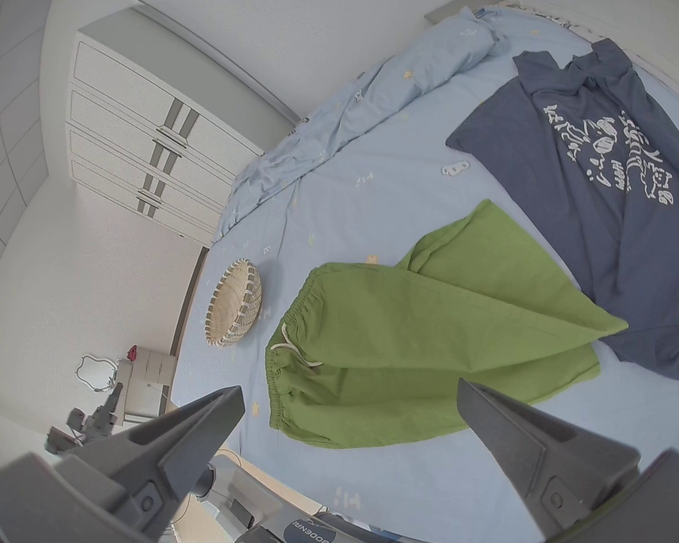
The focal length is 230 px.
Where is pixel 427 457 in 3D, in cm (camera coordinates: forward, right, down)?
(22.6, 10.8, 23.0)

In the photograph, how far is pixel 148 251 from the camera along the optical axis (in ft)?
8.07

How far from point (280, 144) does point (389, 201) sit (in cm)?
98.1

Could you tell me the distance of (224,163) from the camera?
1415mm

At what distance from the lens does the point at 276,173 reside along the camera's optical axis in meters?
0.89

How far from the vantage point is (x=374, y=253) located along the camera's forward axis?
1.398ft

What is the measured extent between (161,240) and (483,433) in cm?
343.3

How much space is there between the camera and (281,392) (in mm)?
392

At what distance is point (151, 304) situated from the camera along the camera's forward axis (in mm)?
2576

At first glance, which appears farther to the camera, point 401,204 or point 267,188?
point 267,188

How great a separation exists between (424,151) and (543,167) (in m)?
0.25

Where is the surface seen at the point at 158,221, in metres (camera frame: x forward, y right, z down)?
(1.980, -1.850, -0.517)

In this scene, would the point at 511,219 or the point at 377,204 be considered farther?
the point at 377,204

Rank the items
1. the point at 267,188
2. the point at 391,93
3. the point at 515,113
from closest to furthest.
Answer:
1. the point at 515,113
2. the point at 391,93
3. the point at 267,188

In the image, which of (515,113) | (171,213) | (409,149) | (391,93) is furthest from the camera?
(171,213)

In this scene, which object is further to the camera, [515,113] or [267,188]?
[267,188]

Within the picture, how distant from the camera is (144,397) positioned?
92.69 inches

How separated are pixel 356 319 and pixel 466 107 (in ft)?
1.68

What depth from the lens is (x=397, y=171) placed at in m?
0.47

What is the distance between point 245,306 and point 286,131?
4.932ft

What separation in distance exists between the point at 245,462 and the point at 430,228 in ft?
2.10

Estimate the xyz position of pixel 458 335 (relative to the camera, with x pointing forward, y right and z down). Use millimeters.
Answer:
(261, 148, 79)

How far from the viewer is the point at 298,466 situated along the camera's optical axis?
0.34 meters
